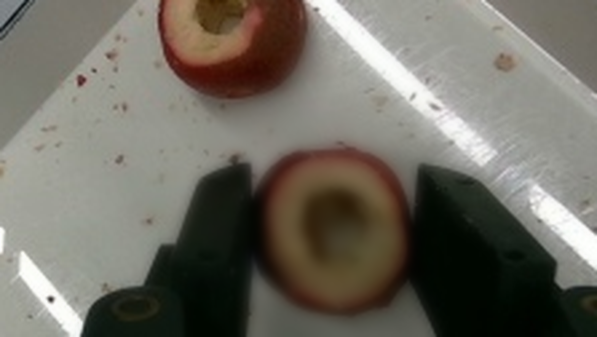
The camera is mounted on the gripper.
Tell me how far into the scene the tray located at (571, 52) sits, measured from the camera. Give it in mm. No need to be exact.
108

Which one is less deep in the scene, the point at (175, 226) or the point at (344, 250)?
point at (344, 250)

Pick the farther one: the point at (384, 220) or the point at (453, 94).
point at (453, 94)

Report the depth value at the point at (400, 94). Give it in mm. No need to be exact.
118

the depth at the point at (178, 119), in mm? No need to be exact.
129

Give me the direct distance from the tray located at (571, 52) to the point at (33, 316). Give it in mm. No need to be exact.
127

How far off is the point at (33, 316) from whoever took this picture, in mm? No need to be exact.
132

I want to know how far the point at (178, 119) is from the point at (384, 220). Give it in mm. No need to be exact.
63

